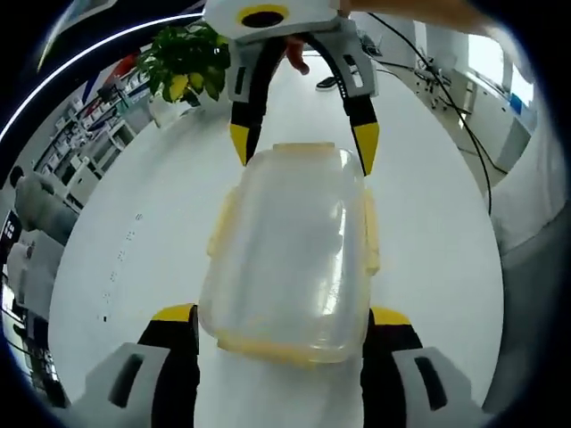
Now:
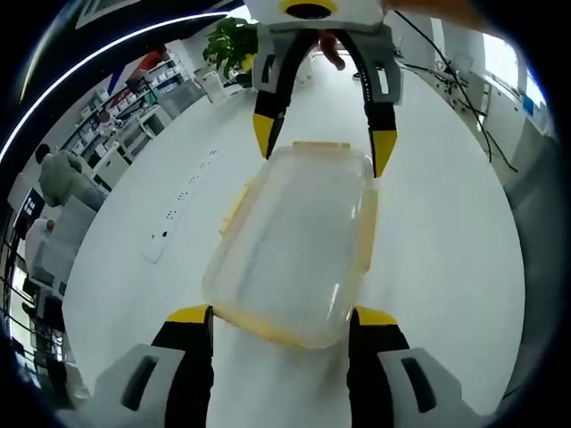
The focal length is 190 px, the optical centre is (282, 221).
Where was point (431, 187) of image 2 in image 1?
[395, 302]
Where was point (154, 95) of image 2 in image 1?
[126, 104]
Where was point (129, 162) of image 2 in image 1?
[99, 178]
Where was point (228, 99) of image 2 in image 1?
[177, 121]
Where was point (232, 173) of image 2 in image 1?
[150, 257]
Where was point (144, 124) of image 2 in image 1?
[114, 136]
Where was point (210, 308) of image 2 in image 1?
on the gripper
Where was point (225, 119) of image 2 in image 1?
[162, 156]
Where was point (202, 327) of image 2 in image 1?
on the gripper
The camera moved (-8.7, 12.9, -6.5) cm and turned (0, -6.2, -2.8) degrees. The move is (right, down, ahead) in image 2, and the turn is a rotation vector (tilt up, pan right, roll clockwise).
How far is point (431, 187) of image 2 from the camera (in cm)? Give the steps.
Same point in image 1: (395, 302)
Lens distortion: too large to triangulate
Depth by eye ≈ 19.7 cm
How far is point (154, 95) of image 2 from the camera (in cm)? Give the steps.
Same point in image 1: (126, 104)
Lens distortion: too large to triangulate
Depth by eye ≈ 258.4 cm
